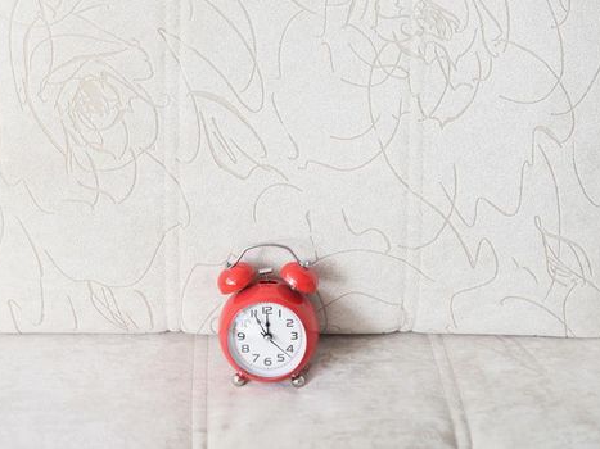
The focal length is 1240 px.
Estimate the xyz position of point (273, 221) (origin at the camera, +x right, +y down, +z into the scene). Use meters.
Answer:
(-0.03, 0.00, 1.35)

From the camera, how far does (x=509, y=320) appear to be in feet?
4.62

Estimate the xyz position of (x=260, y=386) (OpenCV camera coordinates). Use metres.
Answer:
(-0.04, 0.17, 1.32)

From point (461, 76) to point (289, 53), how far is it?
186 millimetres

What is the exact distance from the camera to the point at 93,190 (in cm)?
133

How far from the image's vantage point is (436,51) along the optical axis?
1322 millimetres

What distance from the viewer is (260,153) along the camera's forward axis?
1.33 metres

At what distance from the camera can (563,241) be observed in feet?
4.52

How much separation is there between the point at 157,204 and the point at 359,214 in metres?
0.22

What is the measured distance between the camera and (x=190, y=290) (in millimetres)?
1376

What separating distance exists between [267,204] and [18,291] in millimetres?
296

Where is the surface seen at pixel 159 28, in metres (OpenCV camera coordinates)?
(-0.15, -0.21, 1.31)

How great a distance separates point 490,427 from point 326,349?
223 mm

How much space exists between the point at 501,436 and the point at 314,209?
0.31 metres

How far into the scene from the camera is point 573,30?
1322mm

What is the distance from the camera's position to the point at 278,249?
136cm

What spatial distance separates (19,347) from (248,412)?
0.29 metres

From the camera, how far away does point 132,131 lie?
1.32 meters
